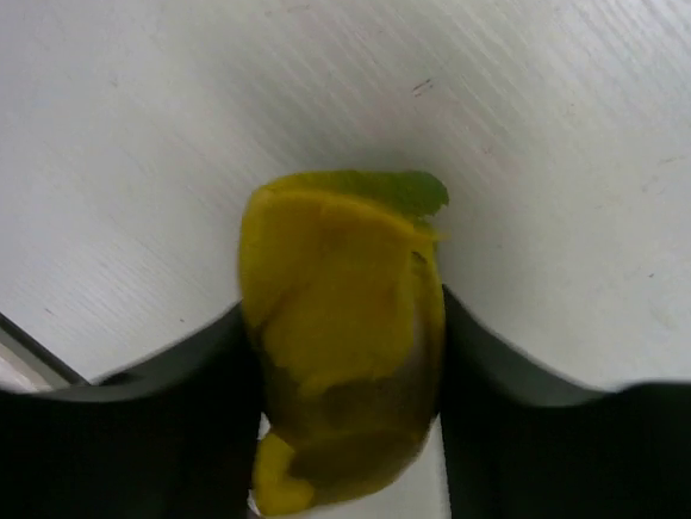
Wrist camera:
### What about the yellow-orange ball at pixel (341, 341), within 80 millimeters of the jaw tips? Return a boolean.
true

